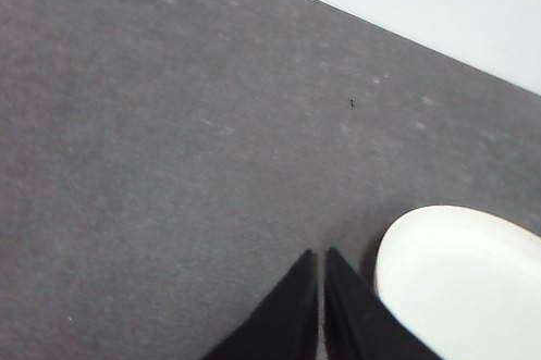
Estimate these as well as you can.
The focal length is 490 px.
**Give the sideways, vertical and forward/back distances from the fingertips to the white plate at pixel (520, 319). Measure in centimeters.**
12.7 centimeters right, 14.6 centimeters down and 15.6 centimeters forward from the fingertips.

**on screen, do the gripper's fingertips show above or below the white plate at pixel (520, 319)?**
The gripper's fingertips appear above the white plate at pixel (520, 319) in the 2D image.

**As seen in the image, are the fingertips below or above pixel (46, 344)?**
The fingertips appear above pixel (46, 344) in the image.

